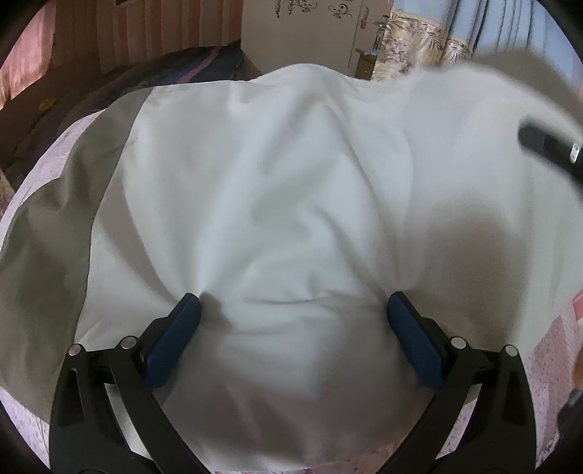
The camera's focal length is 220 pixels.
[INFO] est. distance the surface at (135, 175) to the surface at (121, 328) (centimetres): 11.0
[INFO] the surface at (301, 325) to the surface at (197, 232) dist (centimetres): 8.0
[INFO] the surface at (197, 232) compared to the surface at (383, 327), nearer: surface at (383, 327)
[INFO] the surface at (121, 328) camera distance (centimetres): 8.7
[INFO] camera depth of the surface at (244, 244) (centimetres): 12.3
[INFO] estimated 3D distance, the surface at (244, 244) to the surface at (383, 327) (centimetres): 8.7
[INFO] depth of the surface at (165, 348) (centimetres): 6.9
